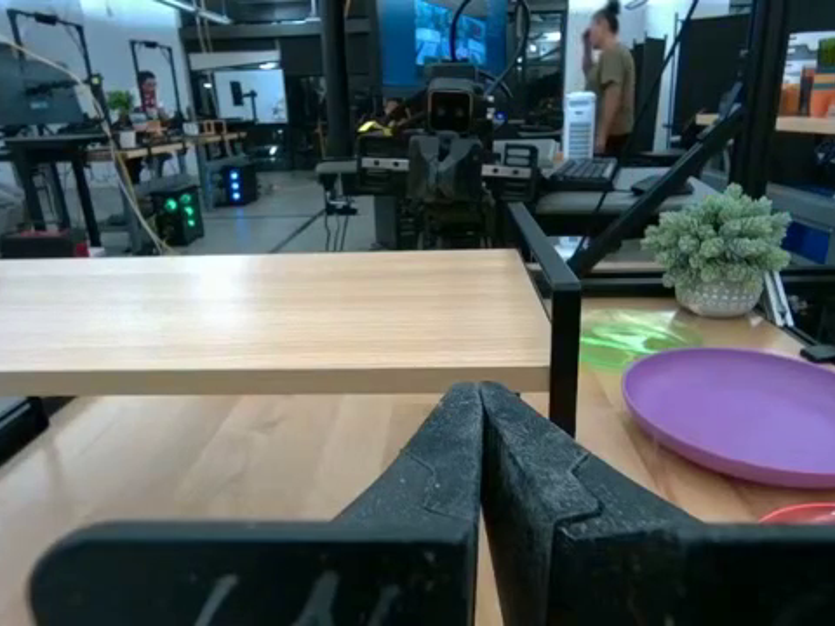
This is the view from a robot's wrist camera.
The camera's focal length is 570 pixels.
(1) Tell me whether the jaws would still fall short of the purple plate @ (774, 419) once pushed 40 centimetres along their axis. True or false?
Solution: False
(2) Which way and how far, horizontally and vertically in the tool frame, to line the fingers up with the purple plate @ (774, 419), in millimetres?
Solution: Right by 253 millimetres and down by 163 millimetres
